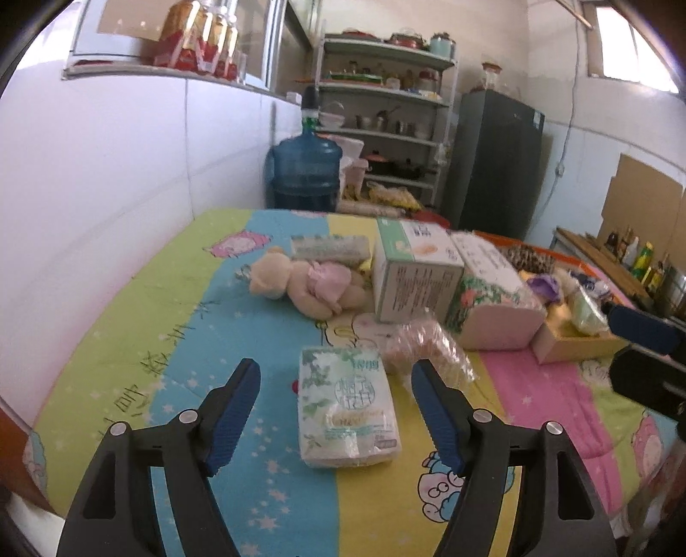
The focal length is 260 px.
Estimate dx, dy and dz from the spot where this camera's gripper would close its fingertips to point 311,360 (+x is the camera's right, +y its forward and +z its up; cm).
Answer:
(-1.6, 3.2, -0.7)

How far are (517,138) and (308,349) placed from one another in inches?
83.11

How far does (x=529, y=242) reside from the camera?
1.804 metres

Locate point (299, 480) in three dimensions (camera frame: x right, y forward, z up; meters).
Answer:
(-0.022, 0.119, -0.104)

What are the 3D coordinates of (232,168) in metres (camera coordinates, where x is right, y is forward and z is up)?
(-0.261, 0.564, 0.308)

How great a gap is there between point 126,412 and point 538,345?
347 millimetres

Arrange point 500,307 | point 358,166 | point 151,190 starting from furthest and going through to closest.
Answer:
1. point 358,166
2. point 151,190
3. point 500,307

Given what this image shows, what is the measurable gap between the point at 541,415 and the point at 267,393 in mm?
214

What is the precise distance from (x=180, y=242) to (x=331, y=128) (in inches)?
67.97

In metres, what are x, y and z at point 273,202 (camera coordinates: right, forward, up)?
(-0.255, 0.973, 0.353)

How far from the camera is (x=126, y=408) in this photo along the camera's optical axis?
0.130 metres

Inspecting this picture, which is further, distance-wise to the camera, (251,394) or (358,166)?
(358,166)

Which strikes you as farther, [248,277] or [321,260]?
[321,260]

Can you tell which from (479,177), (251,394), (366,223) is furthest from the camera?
(479,177)

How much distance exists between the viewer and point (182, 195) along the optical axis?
14.67 inches

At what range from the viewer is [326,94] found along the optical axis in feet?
5.509

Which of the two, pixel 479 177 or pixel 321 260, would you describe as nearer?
pixel 321 260

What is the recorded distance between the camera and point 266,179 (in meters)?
0.860

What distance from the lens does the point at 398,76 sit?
1.560 metres

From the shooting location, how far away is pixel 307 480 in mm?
119

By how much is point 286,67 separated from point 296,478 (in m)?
1.957

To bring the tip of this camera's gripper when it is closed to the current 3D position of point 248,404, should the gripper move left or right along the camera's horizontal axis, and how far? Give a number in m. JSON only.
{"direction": "left", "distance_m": 0.035}

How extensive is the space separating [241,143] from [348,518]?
29.53 inches

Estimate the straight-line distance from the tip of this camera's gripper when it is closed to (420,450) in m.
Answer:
0.081

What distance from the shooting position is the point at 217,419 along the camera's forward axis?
0.070m

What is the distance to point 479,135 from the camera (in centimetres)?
140.4

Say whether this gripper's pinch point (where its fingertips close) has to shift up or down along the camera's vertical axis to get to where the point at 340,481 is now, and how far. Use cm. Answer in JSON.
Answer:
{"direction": "down", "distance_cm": 7.0}
